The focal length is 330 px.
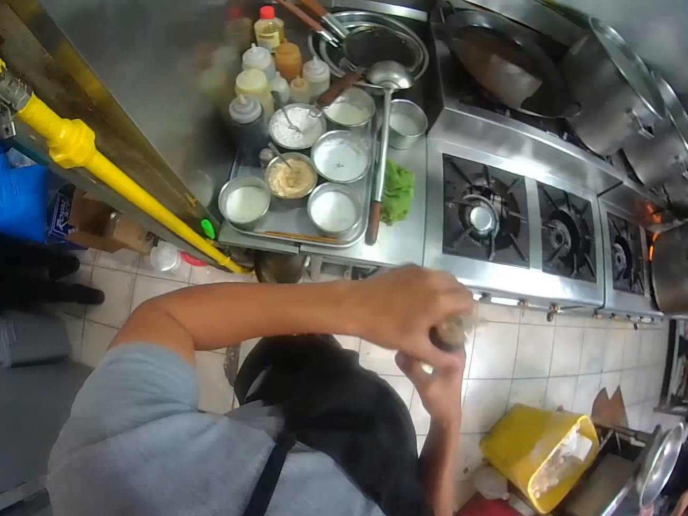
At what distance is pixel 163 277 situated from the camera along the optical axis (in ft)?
4.699

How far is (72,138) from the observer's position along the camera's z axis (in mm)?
237

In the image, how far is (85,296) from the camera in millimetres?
1333

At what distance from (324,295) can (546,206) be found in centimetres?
92.4

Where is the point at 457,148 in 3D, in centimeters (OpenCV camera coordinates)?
(34.1, -31.4, 87.3)

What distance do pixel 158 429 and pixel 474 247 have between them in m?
0.839

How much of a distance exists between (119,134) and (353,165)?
578 millimetres

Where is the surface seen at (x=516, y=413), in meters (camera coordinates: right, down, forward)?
(0.964, 0.802, 1.411)

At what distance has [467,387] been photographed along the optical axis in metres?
1.488

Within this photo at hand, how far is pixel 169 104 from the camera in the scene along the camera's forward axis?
59.6cm

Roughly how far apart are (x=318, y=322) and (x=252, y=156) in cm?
56.0

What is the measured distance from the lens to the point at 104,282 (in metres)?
1.350

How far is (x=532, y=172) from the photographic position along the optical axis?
2.973 feet

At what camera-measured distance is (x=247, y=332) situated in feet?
1.013

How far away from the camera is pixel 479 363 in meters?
1.524

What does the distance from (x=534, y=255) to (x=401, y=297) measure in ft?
2.496

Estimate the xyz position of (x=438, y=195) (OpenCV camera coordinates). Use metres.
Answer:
(0.263, -0.169, 0.853)

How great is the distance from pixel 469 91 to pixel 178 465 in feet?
3.170
